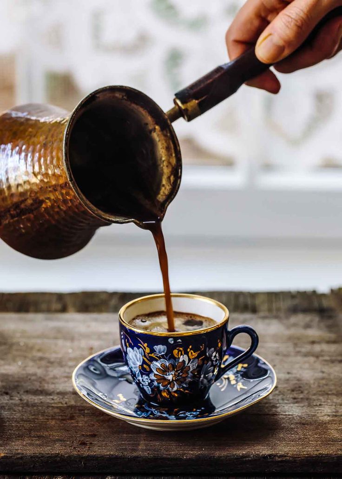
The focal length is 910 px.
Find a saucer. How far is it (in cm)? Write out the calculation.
Pixel: (140, 412)
Edges: (76, 390), (269, 393)
Span in pixels = √((269 - 76)² + (393 - 390)²) = 193 px
Actual span ≈ 11.6 cm
Depth = focal length · actual span / span in pixels = 910 · 11.6 / 193 = 54.7 cm
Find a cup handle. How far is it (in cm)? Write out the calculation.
Pixel: (246, 352)
Edges: (219, 377), (250, 326)
Span in pixels = √((250 - 219)² + (377 - 326)²) = 60 px
Actual span ≈ 3.6 cm
Depth = focal length · actual span / span in pixels = 910 · 3.6 / 60 = 54.6 cm
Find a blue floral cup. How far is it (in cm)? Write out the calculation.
Pixel: (179, 351)
Edges: (123, 356), (258, 341)
Span in pixels = √((258 - 123)² + (356 - 341)²) = 136 px
Actual span ≈ 7.9 cm
Depth = focal length · actual span / span in pixels = 910 · 7.9 / 136 = 52.9 cm
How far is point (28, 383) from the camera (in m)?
0.577
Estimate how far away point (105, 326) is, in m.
0.676
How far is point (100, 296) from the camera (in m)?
0.718
